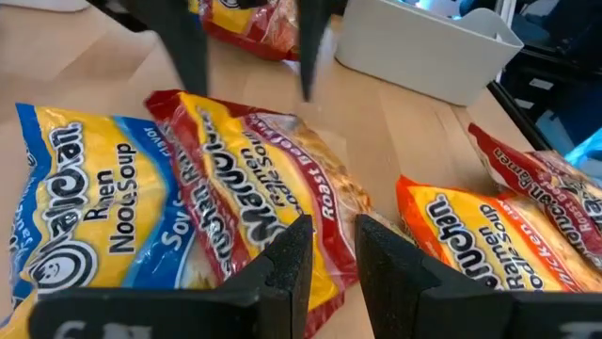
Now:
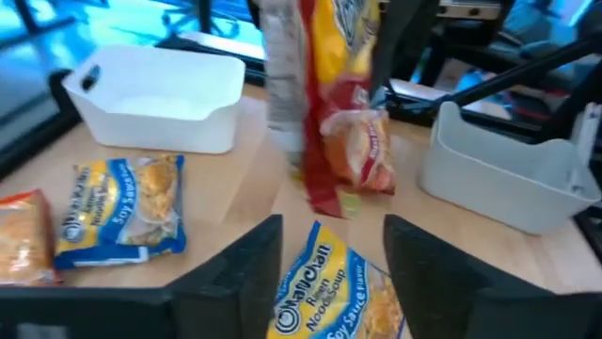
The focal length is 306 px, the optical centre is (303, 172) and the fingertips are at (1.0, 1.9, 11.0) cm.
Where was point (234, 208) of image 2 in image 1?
[78, 66]
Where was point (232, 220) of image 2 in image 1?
[73, 77]
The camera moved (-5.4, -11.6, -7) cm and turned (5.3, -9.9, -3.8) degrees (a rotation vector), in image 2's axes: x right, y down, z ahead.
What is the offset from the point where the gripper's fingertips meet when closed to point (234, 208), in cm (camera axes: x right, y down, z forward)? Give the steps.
Match in image 1: (78, 66)
Lens distortion: small
Corrected for the turn = (78, 66) rotated by (-5.3, 9.9, 3.8) degrees = (161, 94)
Disparity in y = 94 - 208 = -114 px
Pixels from centre = 94 - 172 = -78 px
Depth = (focal length * move down - pixels from centre * move ahead) / disparity = (306 * (-11.6) - (-78) * (-7)) / (-114) = (-3549.6 - 546) / (-114) = -4095.6 / (-114) = 35.9 cm
Right of the camera = (x - centre x) * depth / focal length = (234 - 303) * 35.9 / 306 = -8.1 cm
Down from the camera = (y - centre y) * depth / focal length = (208 - 172) * 35.9 / 306 = 4.2 cm
From the fingertips = (right, down, depth) - fingertips = (-8.1, 4.2, 35.9) - (1.0, 1.9, 11.0) = (-9.1, 2.3, 24.9) cm
Between the fingers? no
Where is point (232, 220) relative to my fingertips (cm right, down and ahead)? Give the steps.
Match in image 1: (73, 77)
Lens distortion: small
Corrected for the turn = (73, 77) rotated by (-5.3, 9.9, 3.8) degrees = (156, 104)
Disparity in y = 104 - 220 = -116 px
Pixels from centre = 104 - 172 = -68 px
Depth = (focal length * move down - pixels from centre * move ahead) / disparity = (306 * (-11.6) - (-68) * (-7)) / (-116) = (-3549.6 - 476) / (-116) = -4025.6 / (-116) = 34.7 cm
Right of the camera = (x - centre x) * depth / focal length = (232 - 303) * 34.7 / 306 = -8.1 cm
Down from the camera = (y - centre y) * depth / focal length = (220 - 172) * 34.7 / 306 = 5.4 cm
From the fingertips = (right, down, depth) - fingertips = (-8.1, 5.4, 34.7) - (1.0, 1.9, 11.0) = (-9.1, 3.5, 23.7) cm
Between the fingers? no
